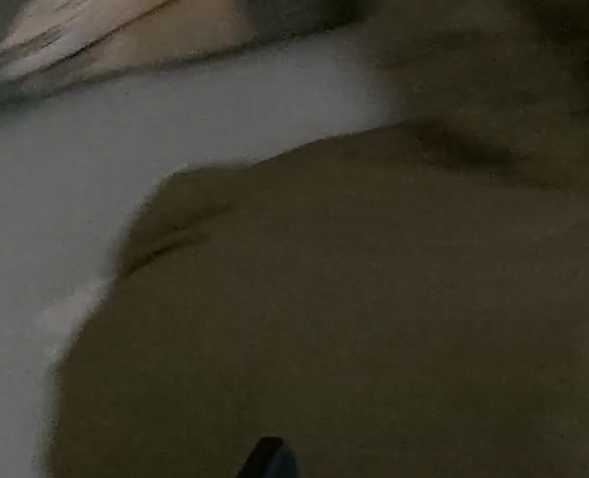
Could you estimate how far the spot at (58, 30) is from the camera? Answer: 0.54 m.
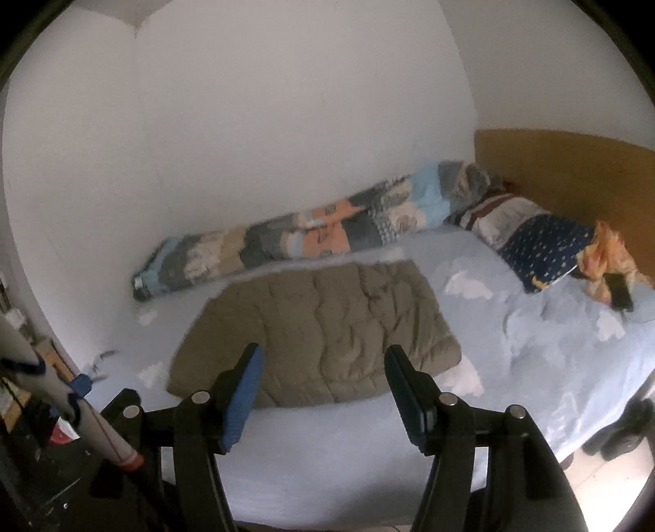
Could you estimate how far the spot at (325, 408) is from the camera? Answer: 0.38 m.
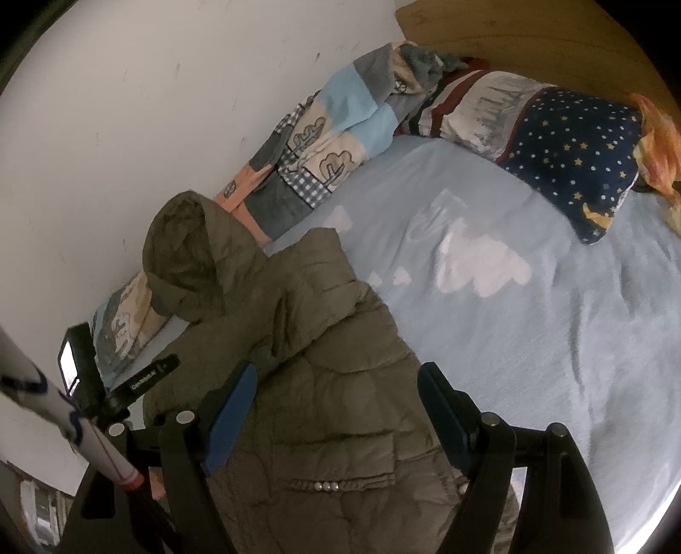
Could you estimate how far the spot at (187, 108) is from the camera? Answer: 0.69 m.
